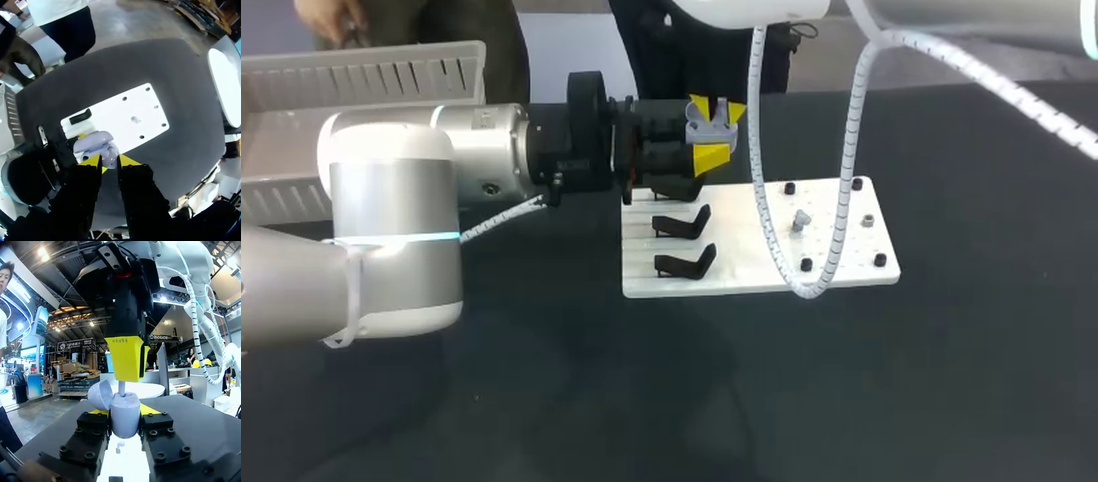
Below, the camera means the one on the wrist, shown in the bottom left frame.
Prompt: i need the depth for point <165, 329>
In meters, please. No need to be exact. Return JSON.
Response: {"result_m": 5.74}

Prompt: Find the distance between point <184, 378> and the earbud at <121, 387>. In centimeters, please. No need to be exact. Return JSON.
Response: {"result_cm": 256}

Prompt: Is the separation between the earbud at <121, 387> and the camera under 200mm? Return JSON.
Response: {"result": true}

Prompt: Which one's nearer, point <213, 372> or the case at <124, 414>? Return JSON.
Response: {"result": "case at <124, 414>"}

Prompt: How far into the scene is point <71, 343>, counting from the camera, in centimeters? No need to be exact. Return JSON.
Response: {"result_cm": 537}

